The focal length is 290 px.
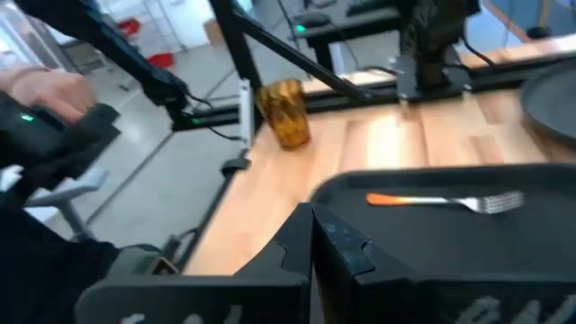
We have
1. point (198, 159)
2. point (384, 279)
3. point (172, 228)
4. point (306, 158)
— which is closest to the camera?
point (384, 279)

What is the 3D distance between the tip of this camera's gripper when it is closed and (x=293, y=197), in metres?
0.36

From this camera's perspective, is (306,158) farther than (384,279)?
Yes

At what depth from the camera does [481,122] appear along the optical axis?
47.4 centimetres

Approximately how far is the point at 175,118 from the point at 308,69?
0.39 m

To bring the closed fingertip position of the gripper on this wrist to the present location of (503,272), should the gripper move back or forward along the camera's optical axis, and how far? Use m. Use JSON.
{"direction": "forward", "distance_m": 0.183}

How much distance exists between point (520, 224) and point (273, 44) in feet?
1.61

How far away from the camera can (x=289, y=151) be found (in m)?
0.57

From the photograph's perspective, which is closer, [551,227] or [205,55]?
[551,227]

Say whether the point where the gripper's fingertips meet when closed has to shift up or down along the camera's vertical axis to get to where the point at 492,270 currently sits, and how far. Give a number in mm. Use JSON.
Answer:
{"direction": "down", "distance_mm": 91}

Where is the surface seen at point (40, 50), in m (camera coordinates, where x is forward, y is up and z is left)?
(4.935, 1.935, 4.172)

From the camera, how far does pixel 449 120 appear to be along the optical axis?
504mm

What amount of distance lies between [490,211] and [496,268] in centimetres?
7.5

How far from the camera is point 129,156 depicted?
106.45 inches

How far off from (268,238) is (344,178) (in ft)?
0.47

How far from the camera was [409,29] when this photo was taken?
20.75 inches

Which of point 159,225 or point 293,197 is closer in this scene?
point 293,197

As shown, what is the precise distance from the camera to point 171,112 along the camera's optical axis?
0.77 m

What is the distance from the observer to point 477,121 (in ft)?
1.57

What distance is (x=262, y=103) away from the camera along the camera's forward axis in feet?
1.73

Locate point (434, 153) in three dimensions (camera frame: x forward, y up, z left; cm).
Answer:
(45.4, 1.6, -23.4)

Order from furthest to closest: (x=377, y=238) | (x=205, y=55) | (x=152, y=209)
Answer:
1. (x=205, y=55)
2. (x=152, y=209)
3. (x=377, y=238)

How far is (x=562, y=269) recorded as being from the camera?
28.0 cm

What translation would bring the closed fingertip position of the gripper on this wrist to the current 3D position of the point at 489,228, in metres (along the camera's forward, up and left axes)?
(0.223, -0.056, -0.225)

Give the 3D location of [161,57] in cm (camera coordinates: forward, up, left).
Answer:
(494.0, 181.9, 210.2)

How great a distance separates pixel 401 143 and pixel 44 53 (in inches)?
256.22

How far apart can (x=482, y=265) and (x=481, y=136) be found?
0.23 meters
